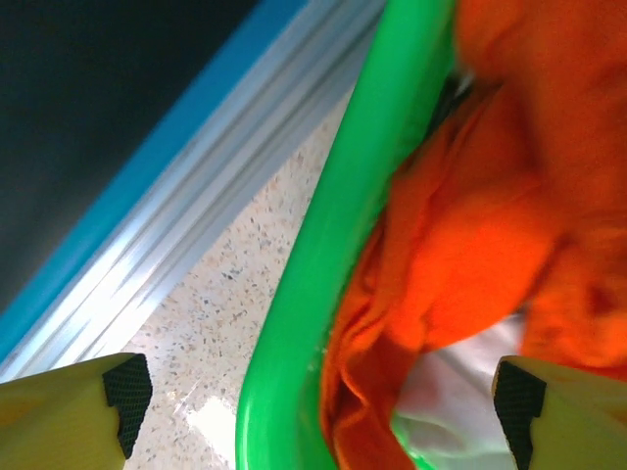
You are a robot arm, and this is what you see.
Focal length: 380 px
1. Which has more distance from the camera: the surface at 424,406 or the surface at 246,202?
I think the surface at 246,202.
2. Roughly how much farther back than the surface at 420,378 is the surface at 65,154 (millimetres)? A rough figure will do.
By about 50 millimetres.
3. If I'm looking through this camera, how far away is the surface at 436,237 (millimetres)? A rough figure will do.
Its depth is about 140 millimetres.
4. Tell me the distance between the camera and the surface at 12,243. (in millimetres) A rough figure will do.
It's roughly 224 millimetres from the lens.
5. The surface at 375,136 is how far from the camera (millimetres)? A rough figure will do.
I'd estimate 124 millimetres.
